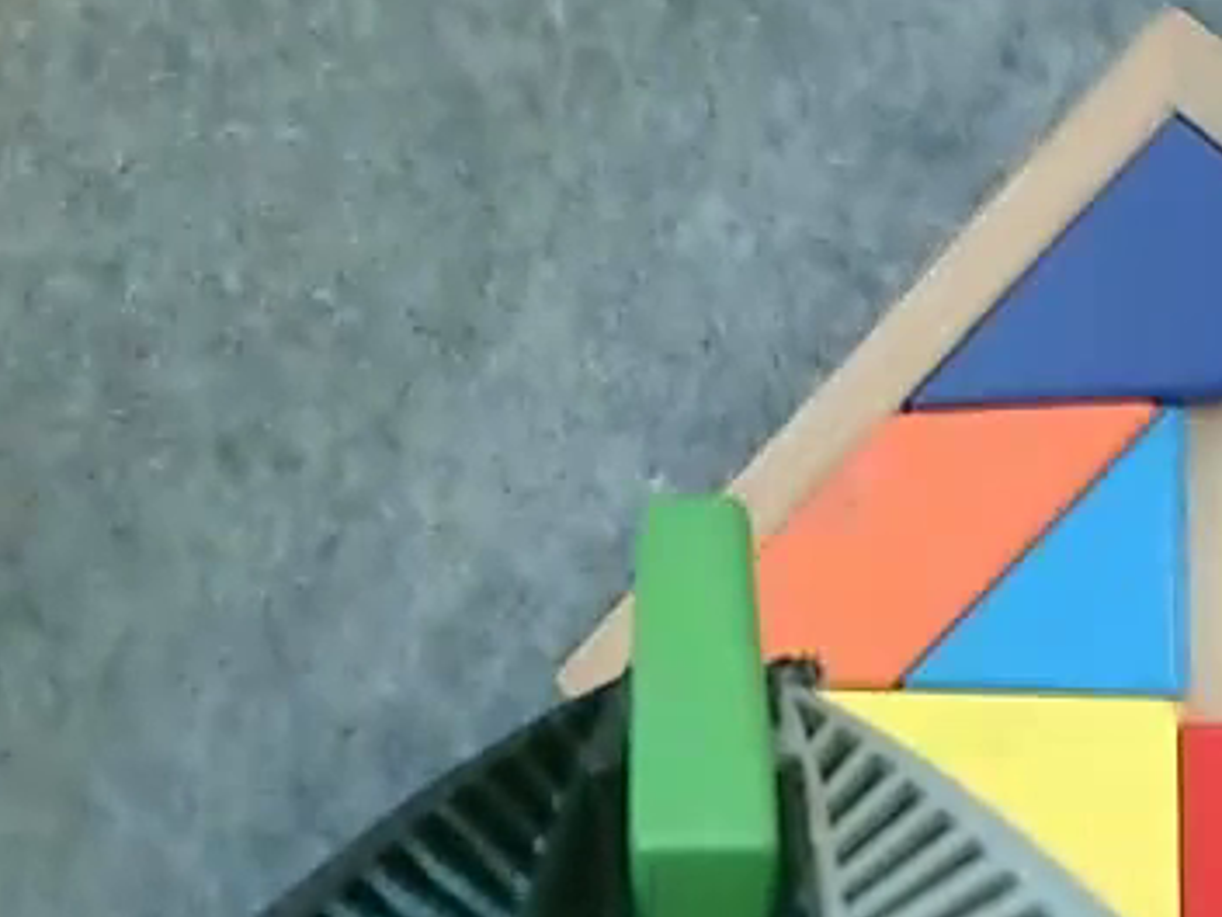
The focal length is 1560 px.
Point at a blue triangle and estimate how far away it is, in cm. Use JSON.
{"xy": [1185, 290], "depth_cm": 19.0}
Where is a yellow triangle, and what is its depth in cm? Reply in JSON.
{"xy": [1077, 772], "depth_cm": 19.0}
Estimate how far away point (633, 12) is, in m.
0.239
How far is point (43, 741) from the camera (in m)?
0.280
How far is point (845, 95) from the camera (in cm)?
22.3
